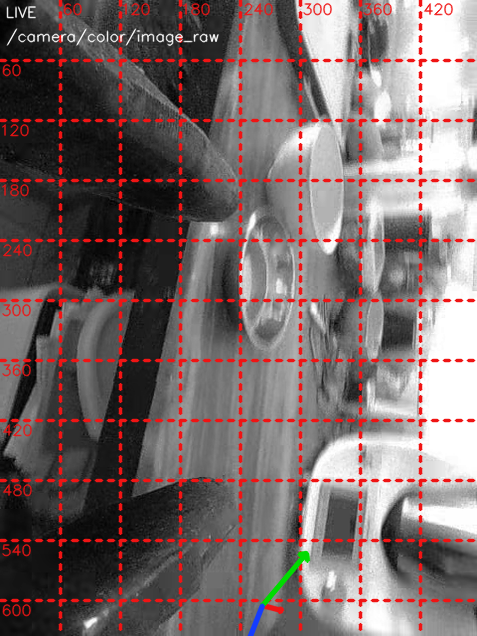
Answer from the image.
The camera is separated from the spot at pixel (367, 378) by 71.1 cm.
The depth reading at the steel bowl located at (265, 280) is 41.7 cm.
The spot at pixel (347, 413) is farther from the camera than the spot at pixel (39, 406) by 17.2 cm.
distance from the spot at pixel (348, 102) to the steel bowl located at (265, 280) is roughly 44.6 cm
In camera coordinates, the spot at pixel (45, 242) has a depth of 98.3 cm.
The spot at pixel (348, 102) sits 67.9 cm from the camera.
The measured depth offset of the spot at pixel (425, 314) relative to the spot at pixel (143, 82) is 80.8 cm.
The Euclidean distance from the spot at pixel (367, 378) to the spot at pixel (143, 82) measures 70.6 cm.
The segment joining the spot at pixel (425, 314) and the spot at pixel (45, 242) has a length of 90.9 cm.
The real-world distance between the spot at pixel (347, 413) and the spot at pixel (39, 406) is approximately 50.2 cm.
